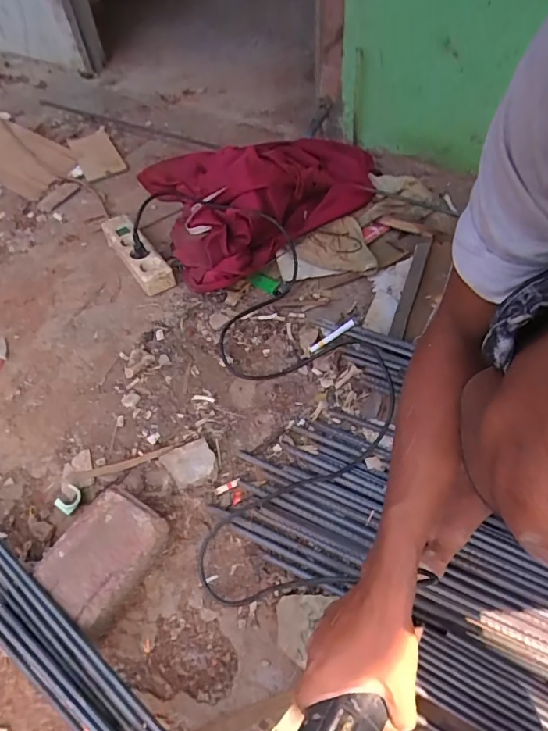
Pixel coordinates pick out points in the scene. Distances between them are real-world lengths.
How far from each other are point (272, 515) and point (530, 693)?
313 millimetres

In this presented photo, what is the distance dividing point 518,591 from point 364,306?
0.451 m

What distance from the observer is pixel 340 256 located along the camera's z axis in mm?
819

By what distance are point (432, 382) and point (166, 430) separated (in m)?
0.410

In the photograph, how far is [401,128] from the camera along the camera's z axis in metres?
0.923

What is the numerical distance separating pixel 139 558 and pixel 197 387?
0.264m

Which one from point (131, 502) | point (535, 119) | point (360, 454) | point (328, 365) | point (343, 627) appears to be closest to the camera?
point (535, 119)

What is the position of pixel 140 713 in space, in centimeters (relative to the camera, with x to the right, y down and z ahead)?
(-12.6, 32.6, 43.8)

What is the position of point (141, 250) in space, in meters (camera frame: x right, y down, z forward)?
(-0.230, -0.200, 0.811)

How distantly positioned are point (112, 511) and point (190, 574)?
0.402 ft

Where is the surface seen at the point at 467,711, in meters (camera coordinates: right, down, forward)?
(0.190, 0.340, 0.458)

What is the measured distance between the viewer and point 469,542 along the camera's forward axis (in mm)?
545

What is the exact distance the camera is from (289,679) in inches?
19.42

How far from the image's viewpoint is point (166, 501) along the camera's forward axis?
0.625 m

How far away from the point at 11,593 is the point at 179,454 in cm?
24.0

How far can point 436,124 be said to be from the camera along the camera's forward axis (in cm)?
88.9

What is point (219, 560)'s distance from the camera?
1.887ft

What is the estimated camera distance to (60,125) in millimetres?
1167

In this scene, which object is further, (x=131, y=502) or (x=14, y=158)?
(x=14, y=158)

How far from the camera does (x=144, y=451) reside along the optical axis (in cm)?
65.6

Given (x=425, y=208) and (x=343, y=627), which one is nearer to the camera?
(x=343, y=627)

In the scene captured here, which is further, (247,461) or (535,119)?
(247,461)

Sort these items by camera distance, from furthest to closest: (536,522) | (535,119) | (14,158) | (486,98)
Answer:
(14,158) → (486,98) → (535,119) → (536,522)
